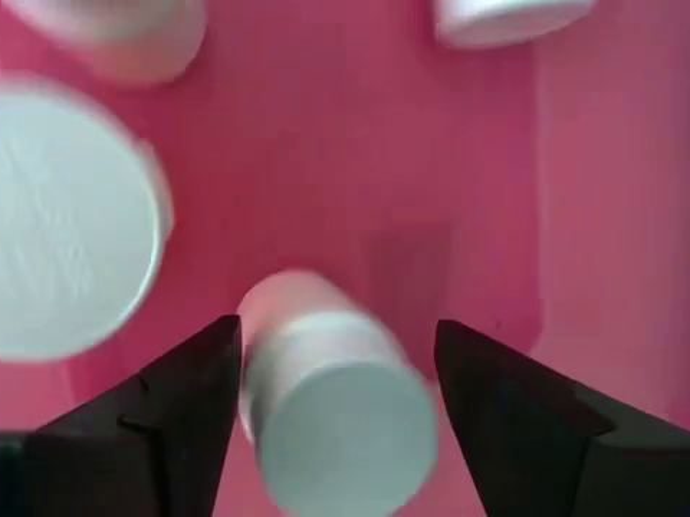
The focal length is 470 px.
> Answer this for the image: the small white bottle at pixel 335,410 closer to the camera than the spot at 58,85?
yep
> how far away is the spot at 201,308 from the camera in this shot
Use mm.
149mm
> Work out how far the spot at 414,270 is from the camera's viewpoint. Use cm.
16.5cm
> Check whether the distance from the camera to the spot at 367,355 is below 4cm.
nope
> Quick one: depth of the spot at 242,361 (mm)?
111mm
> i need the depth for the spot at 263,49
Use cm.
14.2cm
